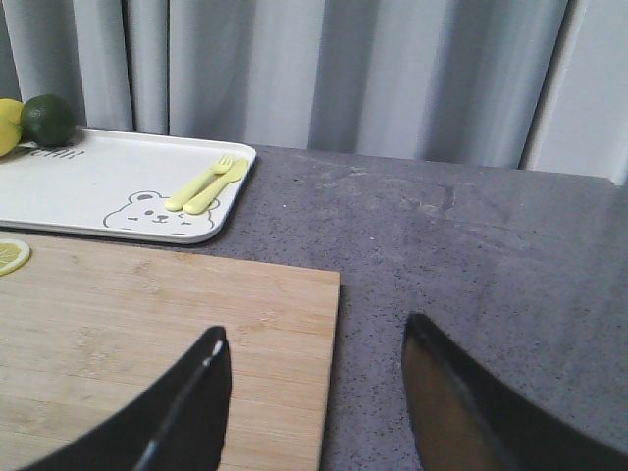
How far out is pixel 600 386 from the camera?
0.360 m

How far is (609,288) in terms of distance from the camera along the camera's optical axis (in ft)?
1.541

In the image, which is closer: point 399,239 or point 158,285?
point 158,285

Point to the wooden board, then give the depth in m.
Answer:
(146, 344), 0.345 m

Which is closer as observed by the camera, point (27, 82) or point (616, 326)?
point (616, 326)

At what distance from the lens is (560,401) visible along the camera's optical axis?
34.5cm

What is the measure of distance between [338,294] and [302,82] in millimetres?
415

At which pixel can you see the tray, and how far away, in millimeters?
(88, 186), 577 millimeters

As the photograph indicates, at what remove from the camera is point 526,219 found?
23.13 inches

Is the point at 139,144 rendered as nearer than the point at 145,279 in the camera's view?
No

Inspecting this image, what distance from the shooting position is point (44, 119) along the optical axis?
636 mm

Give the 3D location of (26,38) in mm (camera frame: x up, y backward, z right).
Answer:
(270, -709, -413)

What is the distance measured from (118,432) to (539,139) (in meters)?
0.742

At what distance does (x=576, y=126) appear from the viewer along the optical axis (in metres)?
0.683

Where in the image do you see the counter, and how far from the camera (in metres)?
(470, 236), 0.541 metres

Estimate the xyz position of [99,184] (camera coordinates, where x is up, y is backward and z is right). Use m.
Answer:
(0.047, -0.582, -0.253)

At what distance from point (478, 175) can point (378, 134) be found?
0.160 meters

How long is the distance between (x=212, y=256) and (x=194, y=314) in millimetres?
81

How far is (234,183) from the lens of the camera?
0.606 meters

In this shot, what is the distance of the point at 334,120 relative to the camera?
2.441ft
